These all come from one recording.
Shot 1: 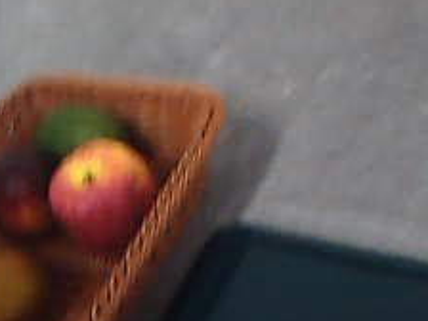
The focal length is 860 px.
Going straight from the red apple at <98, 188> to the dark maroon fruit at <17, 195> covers 7.2 centimetres.
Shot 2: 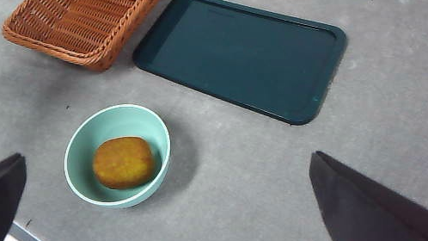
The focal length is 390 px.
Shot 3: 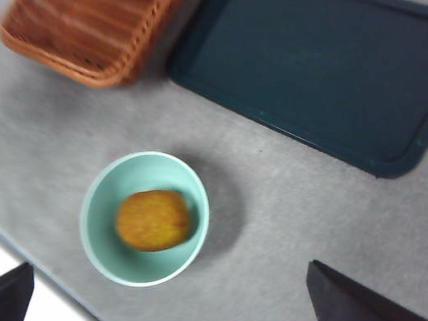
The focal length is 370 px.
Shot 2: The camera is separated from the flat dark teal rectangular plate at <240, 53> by 54.0 centimetres.
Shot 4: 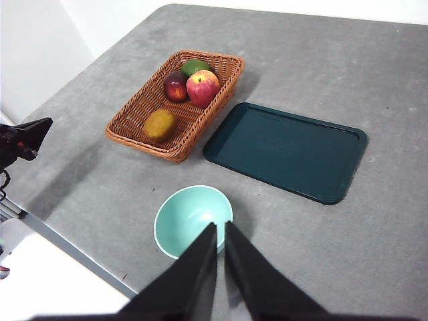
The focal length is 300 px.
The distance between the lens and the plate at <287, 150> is 54.6 centimetres.
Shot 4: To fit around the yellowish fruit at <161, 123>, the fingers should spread 7.0 centimetres.
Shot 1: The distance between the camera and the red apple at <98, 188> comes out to 55.0 centimetres.
